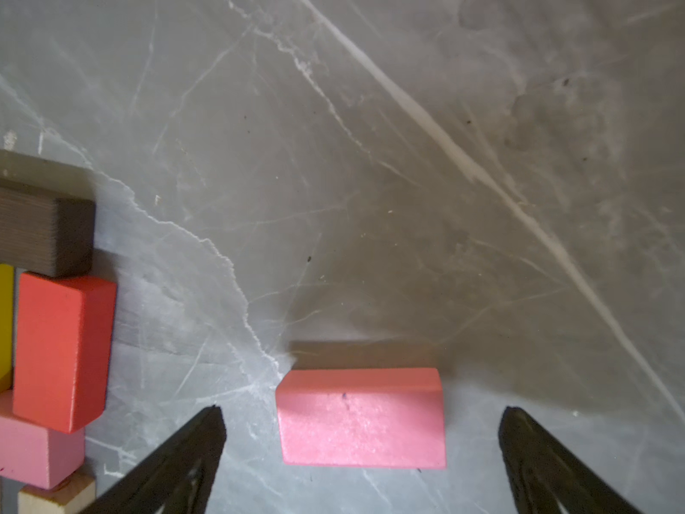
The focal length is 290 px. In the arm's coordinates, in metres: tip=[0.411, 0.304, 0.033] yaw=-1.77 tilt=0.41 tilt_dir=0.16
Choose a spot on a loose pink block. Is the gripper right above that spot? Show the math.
Loose pink block: pixel (360, 420)
Where the gripper would land: (360, 409)
Offset right in the image ≈ 0.001 m
Offset up in the image ≈ -0.004 m
Image right, in the arm's axes = (cos(yaw), sin(yaw)) = (cos(-1.77), sin(-1.77)) = (-0.198, -0.980)
Image up, in the arm's axes = (-sin(yaw), cos(yaw)) = (0.980, -0.198)
Move = offset right × image right + offset up × image up = 0.001 × (-0.198, -0.980) + (-0.004) × (0.980, -0.198) = (-0.004, 0.000) m
Goal = tip + move = (0.411, 0.304) + (-0.004, 0.000) = (0.407, 0.304) m
Distance to move = √((-0.004)² + 0.000²) = 0.004 m
Lined up (within 0.02 m)? 0.004 < 0.02, so yes
